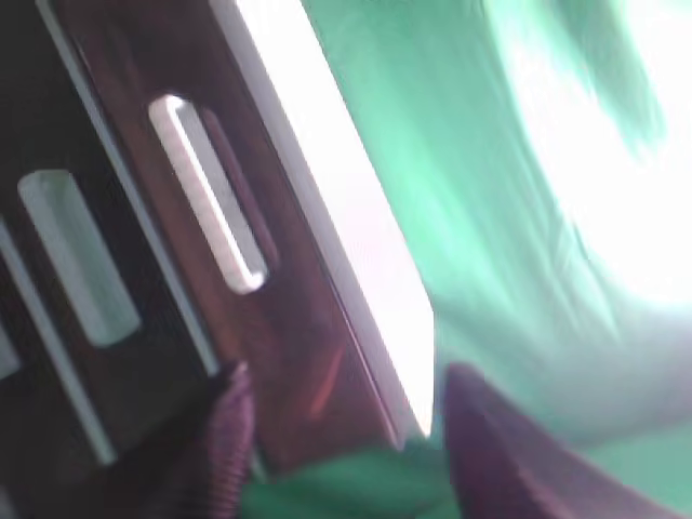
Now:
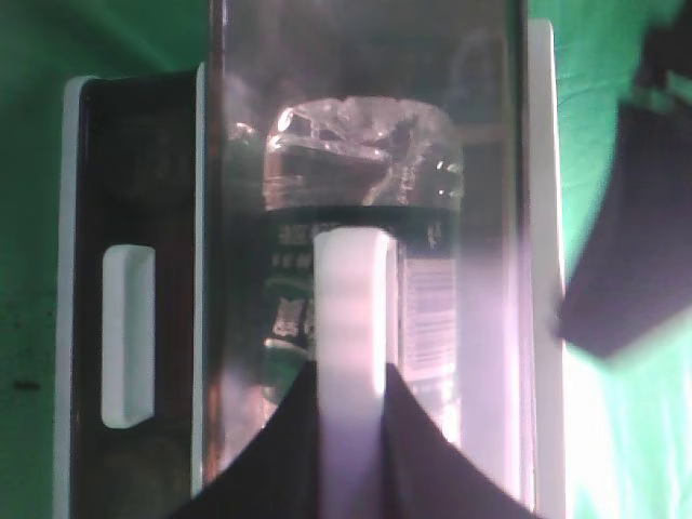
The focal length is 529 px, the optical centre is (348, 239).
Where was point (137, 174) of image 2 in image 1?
out of view
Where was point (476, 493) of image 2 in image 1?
on the gripper
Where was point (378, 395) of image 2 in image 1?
moved
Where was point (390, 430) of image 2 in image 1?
on the gripper
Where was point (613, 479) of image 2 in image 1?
[490, 268]
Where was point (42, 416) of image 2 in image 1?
out of view
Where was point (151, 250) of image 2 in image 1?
out of view
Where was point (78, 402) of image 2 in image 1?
out of view
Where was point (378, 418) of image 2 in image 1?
moved
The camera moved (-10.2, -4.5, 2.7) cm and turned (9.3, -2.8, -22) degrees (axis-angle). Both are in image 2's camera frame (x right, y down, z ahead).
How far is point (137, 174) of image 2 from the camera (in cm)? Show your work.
Same point in image 1: out of view, so can't triangulate
Estimated depth ≈ 32.9 cm
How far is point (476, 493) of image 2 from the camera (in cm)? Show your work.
Same point in image 1: it moves with the camera, so can't triangulate
Estimated depth ≈ 6.9 cm
